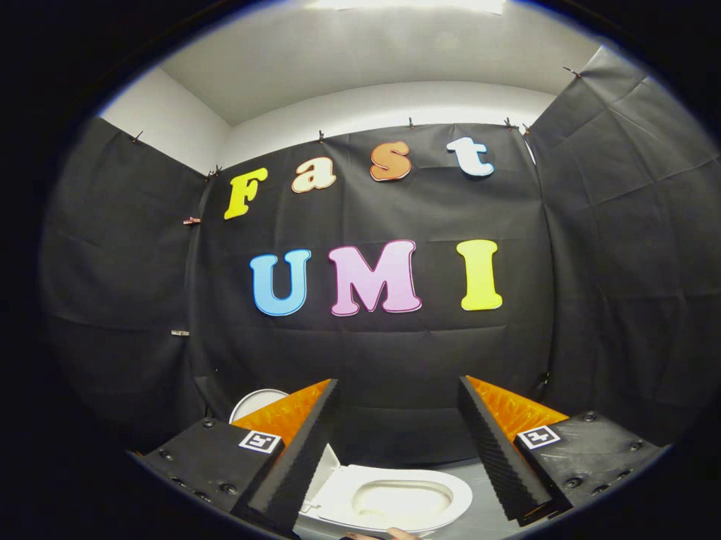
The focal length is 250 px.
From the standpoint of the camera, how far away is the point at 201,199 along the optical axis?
56.88 inches

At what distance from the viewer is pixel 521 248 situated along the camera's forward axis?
776mm

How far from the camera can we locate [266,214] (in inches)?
46.52

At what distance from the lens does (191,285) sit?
122.8 centimetres

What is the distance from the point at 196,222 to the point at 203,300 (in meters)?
0.597

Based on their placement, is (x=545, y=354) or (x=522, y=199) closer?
(x=545, y=354)

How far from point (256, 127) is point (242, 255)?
4.807 feet

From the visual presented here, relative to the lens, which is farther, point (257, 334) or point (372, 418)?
point (257, 334)

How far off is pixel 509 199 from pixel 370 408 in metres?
1.105

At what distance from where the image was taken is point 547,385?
0.653 metres

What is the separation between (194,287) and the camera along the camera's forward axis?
4.039ft

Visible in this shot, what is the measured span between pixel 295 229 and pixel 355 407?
2.967ft

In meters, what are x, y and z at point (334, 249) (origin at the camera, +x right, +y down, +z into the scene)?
(-0.107, -0.096, 1.000)

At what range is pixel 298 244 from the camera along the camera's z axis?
3.498 ft

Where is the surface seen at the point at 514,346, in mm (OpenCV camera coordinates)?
(539, 317, 715)

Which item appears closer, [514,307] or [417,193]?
[514,307]

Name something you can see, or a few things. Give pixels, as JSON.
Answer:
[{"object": "rounded lid", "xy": [257, 402]}]

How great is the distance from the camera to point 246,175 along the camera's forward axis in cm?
134.1
